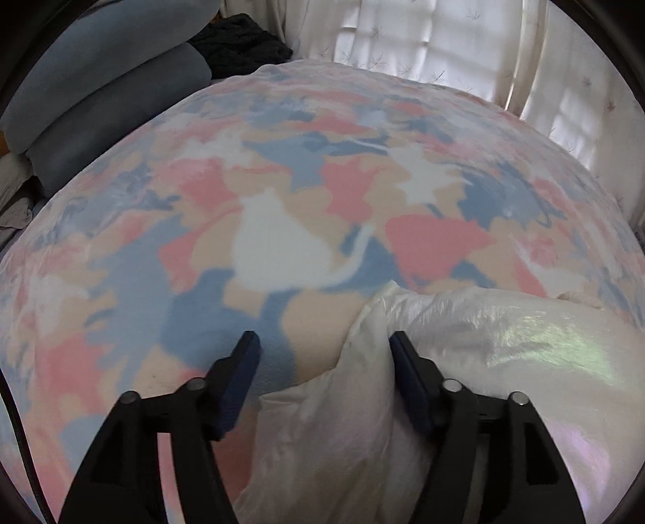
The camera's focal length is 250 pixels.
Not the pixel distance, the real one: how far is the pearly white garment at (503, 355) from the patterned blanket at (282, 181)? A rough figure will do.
24 cm

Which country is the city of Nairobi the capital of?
Nairobi is the capital of Kenya.

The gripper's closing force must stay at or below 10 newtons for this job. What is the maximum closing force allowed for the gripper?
10 newtons

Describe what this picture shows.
Two black gripper jaws are near a shiny, pearly white piece of fabric on a surface covered in pink, blue, beige and white patterned cloth, with folded grey-blue items and pale curtains behind.

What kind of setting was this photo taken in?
It looks like an indoor room, with a colourful patterned fabric surface in front of light curtains.

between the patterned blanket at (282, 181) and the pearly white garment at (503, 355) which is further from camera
The patterned blanket

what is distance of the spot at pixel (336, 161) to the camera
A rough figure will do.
27 cm

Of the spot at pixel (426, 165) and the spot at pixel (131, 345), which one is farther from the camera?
The spot at pixel (426, 165)

